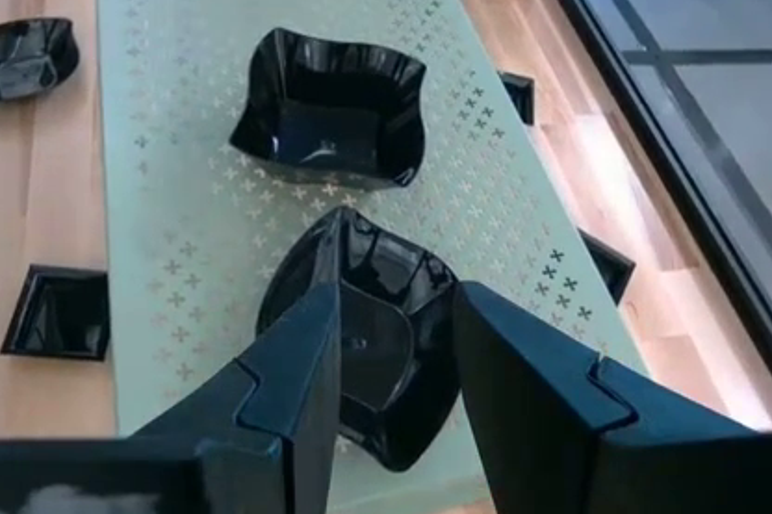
how far from the rounder plate near 385,353 are the gripper tips right now
I need it in centimeters. Format: JSON -> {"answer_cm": 13.5}
